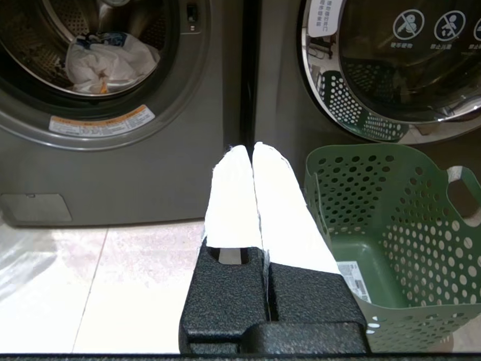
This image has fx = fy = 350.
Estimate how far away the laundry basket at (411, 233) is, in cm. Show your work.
Actual size: about 38.2 cm
Edge pixels: (372, 144), (455, 330)
Apparent size = sqrt((455 - 372)^2 + (330 - 144)^2) = 204 px
Distance from the camera = focal length * actual size / apparent size = 350 * 38.2 / 204 = 65.5 cm
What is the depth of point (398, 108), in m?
0.737
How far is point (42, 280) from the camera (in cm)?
86.2
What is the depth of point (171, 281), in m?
0.855
